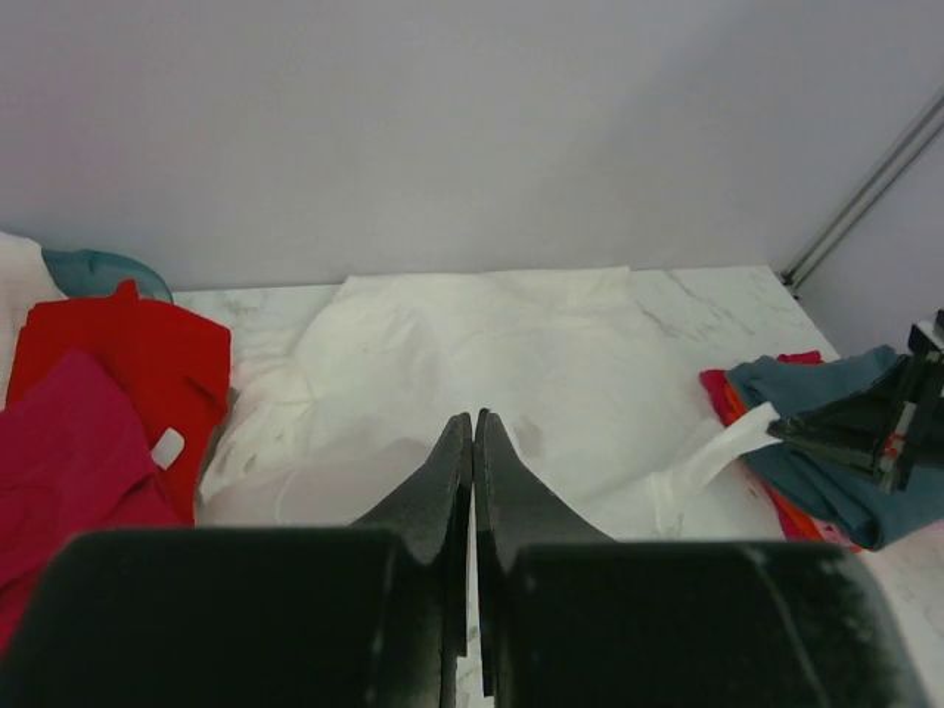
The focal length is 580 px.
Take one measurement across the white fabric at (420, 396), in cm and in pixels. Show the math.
Actual size ≈ 51.6 cm
Endpoints: (240, 398), (700, 393)
Size in pixels = √((700 − 240)² + (398 − 393)²) = 460 px
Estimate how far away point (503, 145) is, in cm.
59.1
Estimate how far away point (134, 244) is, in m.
0.557
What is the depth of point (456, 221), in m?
0.653
